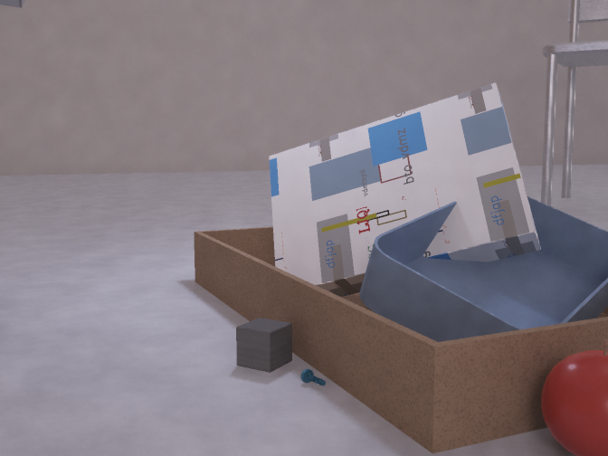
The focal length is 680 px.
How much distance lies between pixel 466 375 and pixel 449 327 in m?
0.12

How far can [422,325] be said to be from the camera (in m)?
0.60

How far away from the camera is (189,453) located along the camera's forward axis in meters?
0.46

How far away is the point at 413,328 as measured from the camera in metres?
0.61

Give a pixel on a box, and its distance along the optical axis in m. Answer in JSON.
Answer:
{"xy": [400, 187], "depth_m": 0.793}

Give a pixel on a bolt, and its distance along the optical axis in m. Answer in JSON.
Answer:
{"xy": [310, 377], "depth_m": 0.589}

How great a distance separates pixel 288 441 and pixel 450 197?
0.38 meters

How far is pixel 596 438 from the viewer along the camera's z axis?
42.4 cm

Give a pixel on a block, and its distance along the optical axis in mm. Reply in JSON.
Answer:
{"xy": [264, 344], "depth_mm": 620}

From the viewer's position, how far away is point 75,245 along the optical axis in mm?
1338

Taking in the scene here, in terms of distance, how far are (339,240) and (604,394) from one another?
1.350 feet

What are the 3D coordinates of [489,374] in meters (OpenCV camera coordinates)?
(0.129, 0.102, 0.476)

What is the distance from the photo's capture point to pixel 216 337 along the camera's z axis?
0.73 metres

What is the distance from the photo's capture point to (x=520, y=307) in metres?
0.69

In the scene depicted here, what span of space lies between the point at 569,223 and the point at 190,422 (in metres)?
0.50

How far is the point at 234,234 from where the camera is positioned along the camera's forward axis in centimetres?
101.3

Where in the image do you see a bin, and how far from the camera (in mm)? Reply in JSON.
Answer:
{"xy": [495, 282], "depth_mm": 724}

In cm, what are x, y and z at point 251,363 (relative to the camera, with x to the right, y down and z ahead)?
(-4.9, 12.5, 63.1)
